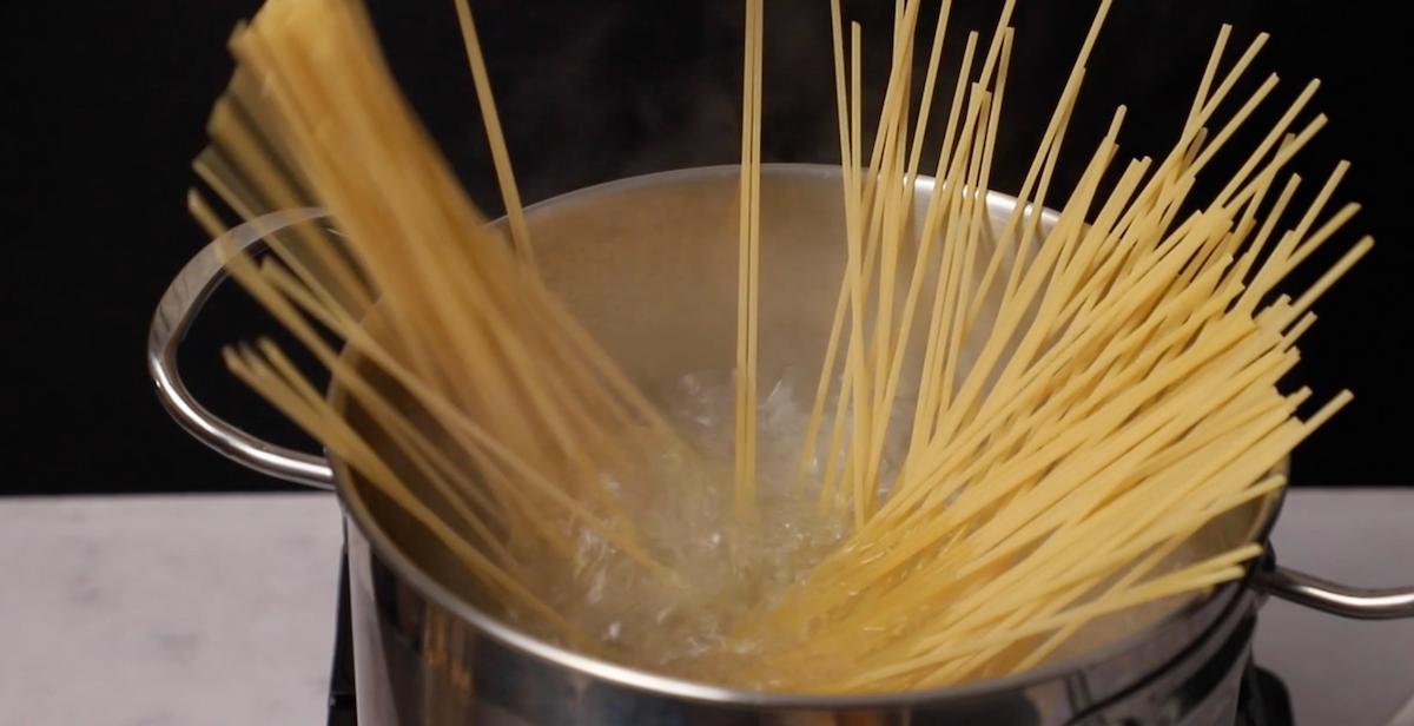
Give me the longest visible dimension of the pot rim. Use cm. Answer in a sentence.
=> It's 19.1 centimetres long.
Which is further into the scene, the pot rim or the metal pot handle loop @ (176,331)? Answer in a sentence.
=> The metal pot handle loop lies farther out.
